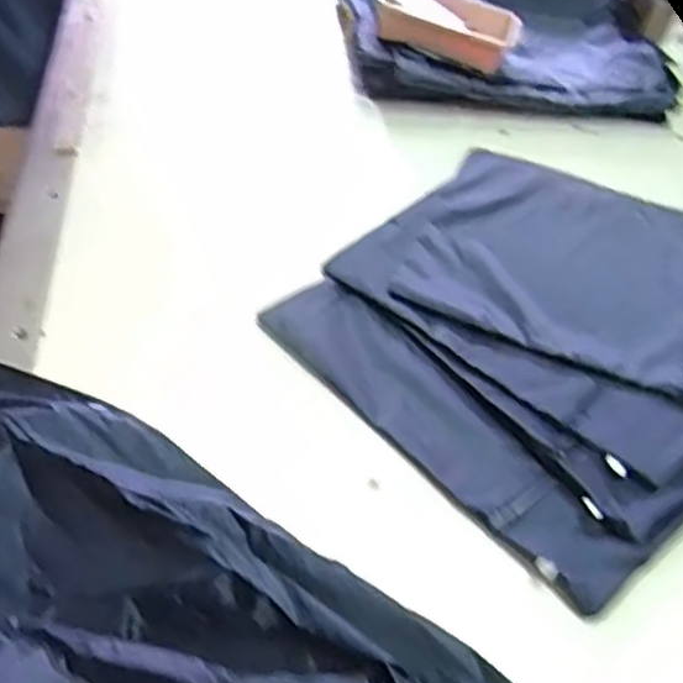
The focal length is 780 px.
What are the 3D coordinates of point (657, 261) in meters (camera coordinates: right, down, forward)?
(0.300, -0.076, 0.754)

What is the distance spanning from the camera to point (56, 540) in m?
0.478

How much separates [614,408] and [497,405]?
92mm

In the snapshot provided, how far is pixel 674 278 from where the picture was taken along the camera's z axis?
2.420ft

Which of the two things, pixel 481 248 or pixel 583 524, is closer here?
pixel 583 524

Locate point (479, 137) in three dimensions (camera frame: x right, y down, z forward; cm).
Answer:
(16.0, -23.7, 91.7)

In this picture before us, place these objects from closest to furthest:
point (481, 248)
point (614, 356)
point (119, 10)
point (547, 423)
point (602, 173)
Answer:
1. point (547, 423)
2. point (614, 356)
3. point (481, 248)
4. point (602, 173)
5. point (119, 10)

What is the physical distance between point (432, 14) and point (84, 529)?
755 mm

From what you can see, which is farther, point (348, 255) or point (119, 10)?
point (119, 10)

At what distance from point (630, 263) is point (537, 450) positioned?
0.260m

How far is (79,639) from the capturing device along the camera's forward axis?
1.377ft

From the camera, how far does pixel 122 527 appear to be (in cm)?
47.7

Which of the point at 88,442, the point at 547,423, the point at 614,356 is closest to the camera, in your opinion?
the point at 88,442

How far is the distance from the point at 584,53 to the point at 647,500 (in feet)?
2.218

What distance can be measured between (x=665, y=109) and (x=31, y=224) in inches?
29.28

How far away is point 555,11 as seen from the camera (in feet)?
3.612

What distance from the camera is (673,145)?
0.922 metres

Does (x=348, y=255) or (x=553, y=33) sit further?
(x=553, y=33)

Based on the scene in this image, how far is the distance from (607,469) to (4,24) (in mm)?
1209

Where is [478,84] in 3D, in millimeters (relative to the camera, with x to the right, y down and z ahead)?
(155, -291, 894)

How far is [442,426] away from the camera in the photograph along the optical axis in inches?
23.51

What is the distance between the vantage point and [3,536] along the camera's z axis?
47.8cm

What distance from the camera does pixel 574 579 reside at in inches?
20.02
